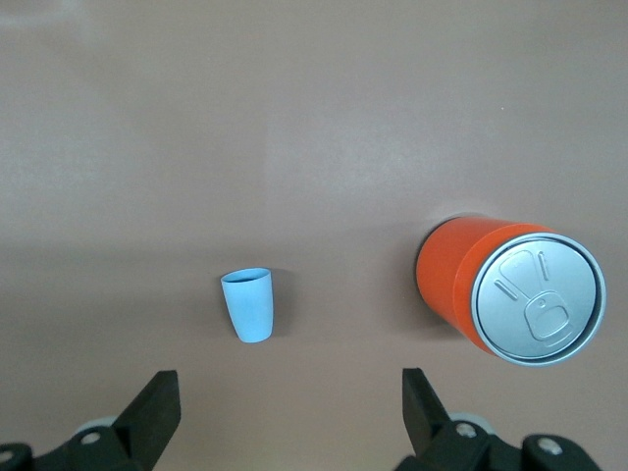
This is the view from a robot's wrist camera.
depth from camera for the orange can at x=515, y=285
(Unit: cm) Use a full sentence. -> Along the camera's viewing axis, the orange can at x=515, y=285 is 46 cm out.
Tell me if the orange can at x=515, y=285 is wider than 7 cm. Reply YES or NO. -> YES.
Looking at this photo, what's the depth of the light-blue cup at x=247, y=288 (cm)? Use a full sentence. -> The camera sees the light-blue cup at x=247, y=288 at a depth of 59 cm.
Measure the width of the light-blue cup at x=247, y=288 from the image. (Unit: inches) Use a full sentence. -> The physical width of the light-blue cup at x=247, y=288 comes out to 3 in.
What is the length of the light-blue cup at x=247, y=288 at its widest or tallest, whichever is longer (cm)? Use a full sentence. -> End to end, the light-blue cup at x=247, y=288 spans about 12 cm.
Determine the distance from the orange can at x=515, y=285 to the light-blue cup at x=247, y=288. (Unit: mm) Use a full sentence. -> The distance of the orange can at x=515, y=285 from the light-blue cup at x=247, y=288 is about 372 mm.
